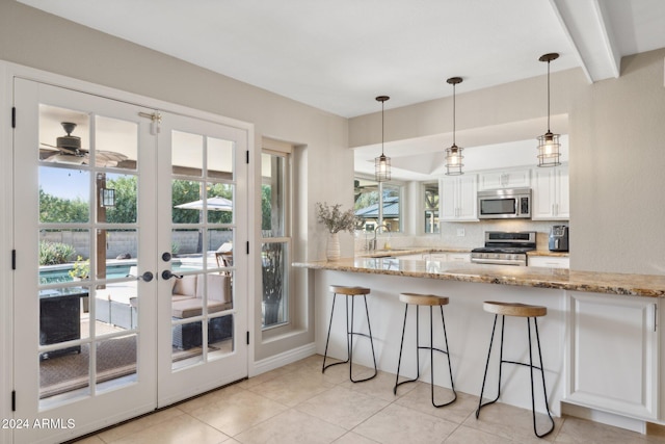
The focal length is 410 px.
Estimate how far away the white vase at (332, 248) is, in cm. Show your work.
Edge pixels: (333, 233), (333, 261)
Physical size ≈ 27.4 cm
Size in pixels = 261 - 233 = 28 px
Depth = focal length · physical size / size in pixels = 410 · 27.4 / 28 = 401.2 cm
